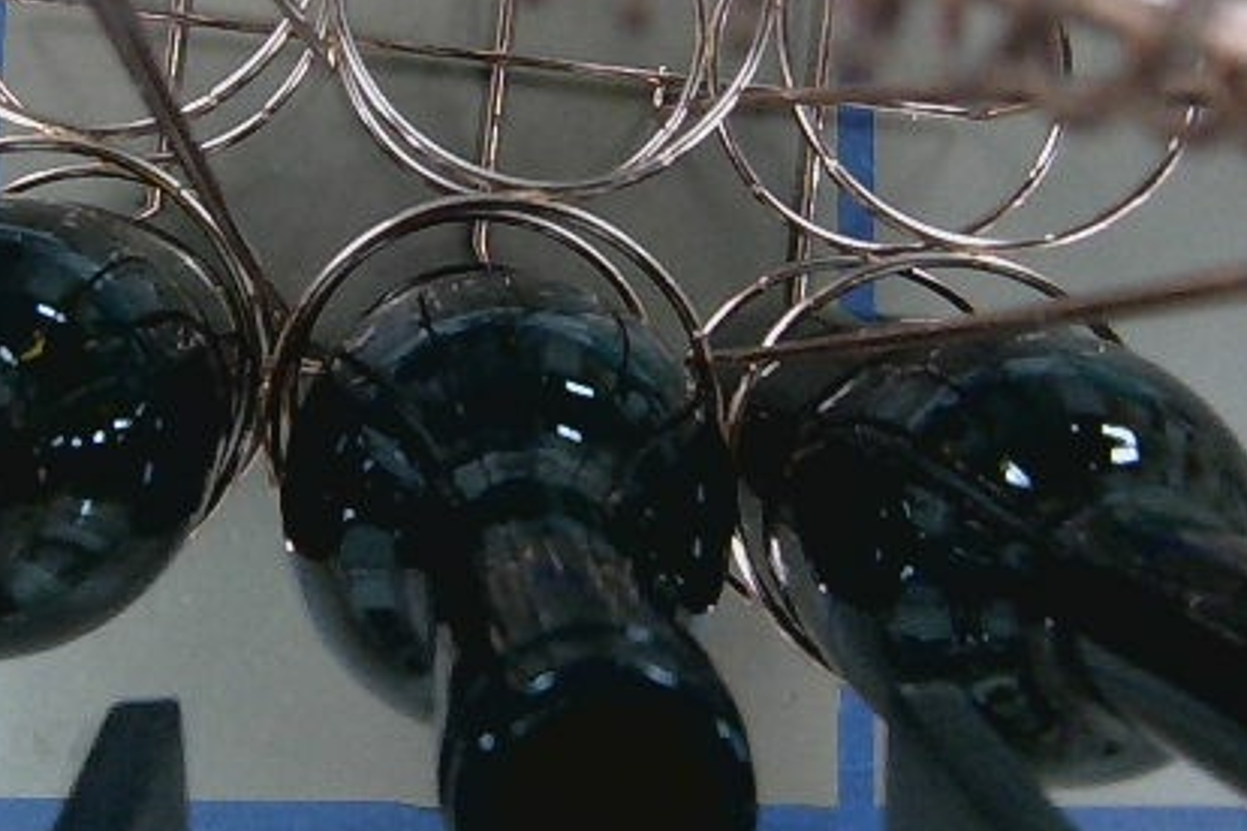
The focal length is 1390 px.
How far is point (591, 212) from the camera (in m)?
0.374
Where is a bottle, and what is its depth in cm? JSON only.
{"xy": [510, 480], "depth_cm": 18.7}
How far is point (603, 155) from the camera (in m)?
0.377
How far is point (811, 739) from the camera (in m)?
0.371
